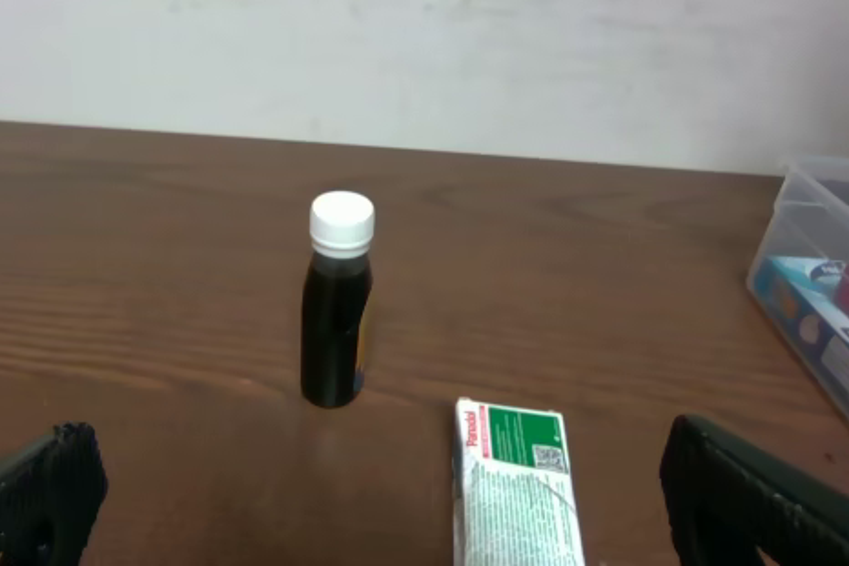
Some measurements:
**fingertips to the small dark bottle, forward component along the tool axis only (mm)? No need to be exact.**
171 millimeters

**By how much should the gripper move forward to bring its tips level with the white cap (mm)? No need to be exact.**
178 millimeters

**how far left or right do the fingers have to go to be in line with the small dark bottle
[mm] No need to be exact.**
left by 14 millimeters

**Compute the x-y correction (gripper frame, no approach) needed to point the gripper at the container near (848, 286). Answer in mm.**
right by 281 millimeters; down by 104 millimeters

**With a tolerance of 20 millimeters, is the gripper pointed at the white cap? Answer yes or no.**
no

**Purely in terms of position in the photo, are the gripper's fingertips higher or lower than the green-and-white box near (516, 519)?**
higher

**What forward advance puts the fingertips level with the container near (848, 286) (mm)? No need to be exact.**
226 millimeters

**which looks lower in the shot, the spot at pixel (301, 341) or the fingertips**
the fingertips

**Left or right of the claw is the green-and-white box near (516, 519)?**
right

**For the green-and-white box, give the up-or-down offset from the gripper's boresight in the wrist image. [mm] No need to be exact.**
down by 130 millimeters

